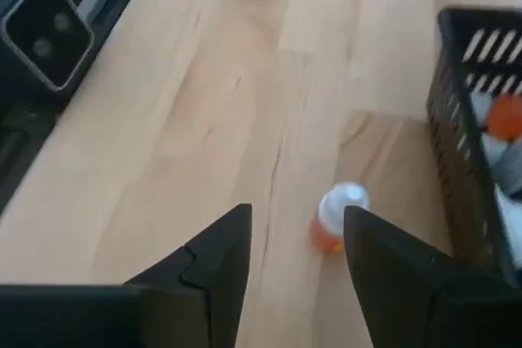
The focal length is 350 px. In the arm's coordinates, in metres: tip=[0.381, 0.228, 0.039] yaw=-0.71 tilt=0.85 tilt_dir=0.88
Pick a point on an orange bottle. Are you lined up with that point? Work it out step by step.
Orange bottle: pixel (334, 218)
Going straight down, the gripper lands at: (299, 252)
Offset right in the image ≈ 0.011 m
Offset up in the image ≈ 0.004 m
Image right, in the arm's axes = (cos(yaw), sin(yaw)) = (cos(-0.71), sin(-0.71)) = (0.758, -0.652)
Image up, in the arm's axes = (-sin(yaw), cos(yaw)) = (0.652, 0.758)
Move = offset right × image right + offset up × image up = 0.011 × (0.758, -0.652) + 0.004 × (0.652, 0.758) = (0.011, -0.004) m
Goal = tip + move = (0.381, 0.228) + (0.011, -0.004) = (0.392, 0.224) m
Length of the move = √(0.011² + (-0.004)²) = 0.012 m
Lined up (within 0.02 m)? 0.012 < 0.02, so yes
